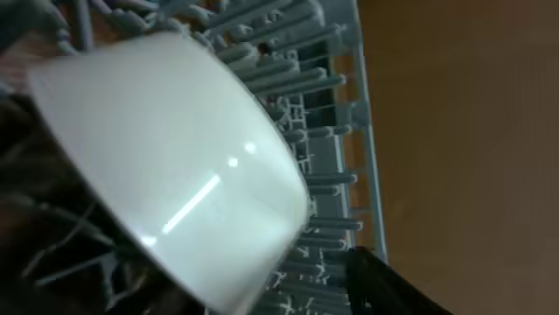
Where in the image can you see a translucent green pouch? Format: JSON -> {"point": null}
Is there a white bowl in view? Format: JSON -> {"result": true}
